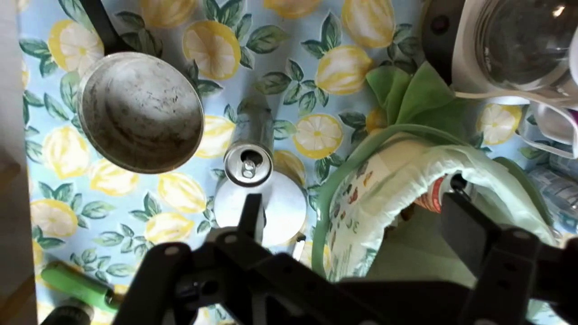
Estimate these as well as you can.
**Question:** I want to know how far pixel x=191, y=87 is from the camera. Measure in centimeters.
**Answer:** 42.9

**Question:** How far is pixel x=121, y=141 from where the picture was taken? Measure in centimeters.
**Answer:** 50.0

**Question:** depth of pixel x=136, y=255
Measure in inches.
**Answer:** 23.9

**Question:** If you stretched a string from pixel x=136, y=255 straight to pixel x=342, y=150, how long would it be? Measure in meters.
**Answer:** 0.418

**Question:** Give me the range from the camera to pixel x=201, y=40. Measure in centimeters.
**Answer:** 45.4

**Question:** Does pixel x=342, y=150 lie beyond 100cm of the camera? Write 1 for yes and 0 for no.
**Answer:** 0

